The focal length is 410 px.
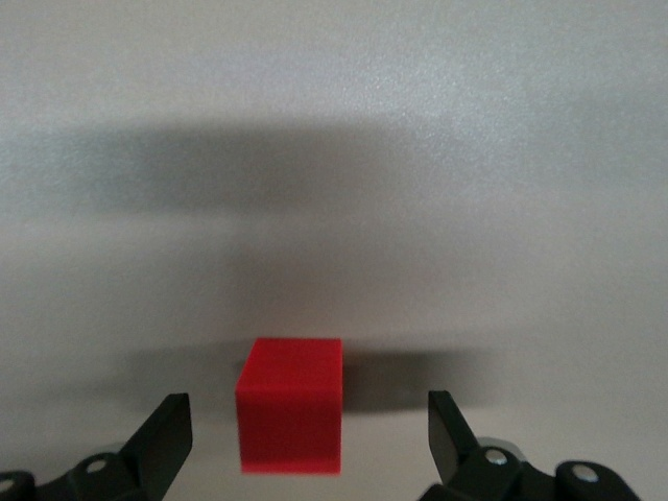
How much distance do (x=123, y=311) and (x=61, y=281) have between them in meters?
0.03

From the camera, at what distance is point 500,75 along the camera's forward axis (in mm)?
134

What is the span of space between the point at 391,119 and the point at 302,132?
0.102ft

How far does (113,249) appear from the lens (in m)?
0.15

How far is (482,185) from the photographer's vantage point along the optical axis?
144 mm

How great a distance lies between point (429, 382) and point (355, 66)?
0.407ft

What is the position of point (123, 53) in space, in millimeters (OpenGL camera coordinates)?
(-71, 66, -133)

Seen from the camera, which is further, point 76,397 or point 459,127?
point 76,397

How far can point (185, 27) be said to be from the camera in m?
0.13

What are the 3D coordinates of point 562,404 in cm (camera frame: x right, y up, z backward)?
(9.4, -6.4, -16.7)

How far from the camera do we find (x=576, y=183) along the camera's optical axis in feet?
0.47

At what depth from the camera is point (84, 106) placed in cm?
13.8

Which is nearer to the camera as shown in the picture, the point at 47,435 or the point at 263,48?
the point at 263,48

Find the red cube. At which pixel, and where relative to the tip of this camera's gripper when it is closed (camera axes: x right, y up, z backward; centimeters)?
(291, 402), offset (-0.4, 1.0, 3.2)

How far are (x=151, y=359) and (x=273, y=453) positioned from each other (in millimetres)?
66

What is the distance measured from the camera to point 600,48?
0.431ft

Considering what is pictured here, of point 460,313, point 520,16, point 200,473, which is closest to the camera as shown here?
point 520,16

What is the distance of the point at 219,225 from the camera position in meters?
0.15
